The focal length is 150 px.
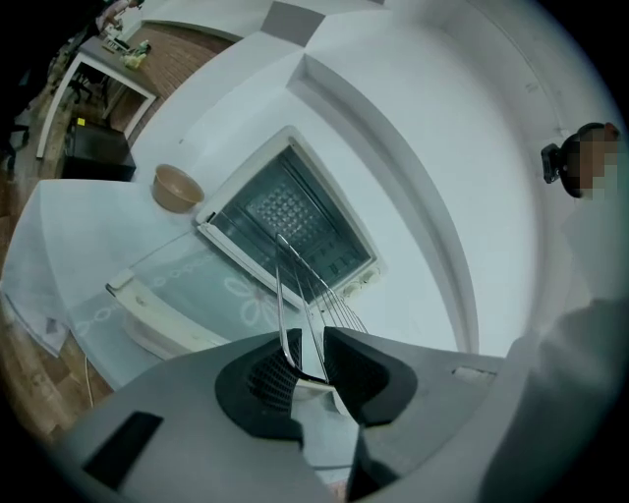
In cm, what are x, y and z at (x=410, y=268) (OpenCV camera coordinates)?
(55.2, 9.8, 76.4)

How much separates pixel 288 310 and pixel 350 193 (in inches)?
23.26

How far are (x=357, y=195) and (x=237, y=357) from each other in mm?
744

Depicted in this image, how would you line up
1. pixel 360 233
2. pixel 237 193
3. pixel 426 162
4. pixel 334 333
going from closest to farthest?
pixel 334 333 → pixel 237 193 → pixel 360 233 → pixel 426 162

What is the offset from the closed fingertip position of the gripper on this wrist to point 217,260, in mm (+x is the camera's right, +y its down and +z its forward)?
(-191, -36, 144)

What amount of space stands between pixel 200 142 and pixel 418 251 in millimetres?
1297

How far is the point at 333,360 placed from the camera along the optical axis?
91 mm

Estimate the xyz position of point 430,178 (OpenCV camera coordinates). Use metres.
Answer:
(0.519, -0.326, 0.521)

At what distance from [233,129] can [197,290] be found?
0.84 m

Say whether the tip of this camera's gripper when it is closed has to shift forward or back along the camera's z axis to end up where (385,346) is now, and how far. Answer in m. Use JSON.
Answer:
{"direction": "back", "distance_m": 0.041}

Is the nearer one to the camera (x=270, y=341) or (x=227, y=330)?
(x=270, y=341)

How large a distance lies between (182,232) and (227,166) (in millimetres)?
599

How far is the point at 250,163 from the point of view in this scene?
0.720 ft

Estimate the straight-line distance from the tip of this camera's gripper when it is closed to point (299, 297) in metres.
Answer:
0.28

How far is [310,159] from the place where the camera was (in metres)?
0.23

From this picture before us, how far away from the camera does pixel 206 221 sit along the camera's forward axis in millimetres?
246

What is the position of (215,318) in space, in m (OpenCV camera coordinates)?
(-0.135, 0.093, 0.173)

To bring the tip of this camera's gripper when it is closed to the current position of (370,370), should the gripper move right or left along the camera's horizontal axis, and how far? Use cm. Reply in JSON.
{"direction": "right", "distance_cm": 2.0}

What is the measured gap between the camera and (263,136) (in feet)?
2.00

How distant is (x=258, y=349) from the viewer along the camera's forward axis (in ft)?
0.23

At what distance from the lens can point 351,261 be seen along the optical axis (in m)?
0.39

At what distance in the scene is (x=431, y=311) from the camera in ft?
2.74

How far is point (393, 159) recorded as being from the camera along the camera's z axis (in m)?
0.64

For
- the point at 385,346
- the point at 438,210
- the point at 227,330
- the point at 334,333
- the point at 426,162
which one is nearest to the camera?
the point at 385,346

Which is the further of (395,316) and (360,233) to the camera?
(395,316)

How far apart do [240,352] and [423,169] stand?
0.81 meters

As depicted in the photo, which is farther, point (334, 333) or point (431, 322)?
point (431, 322)
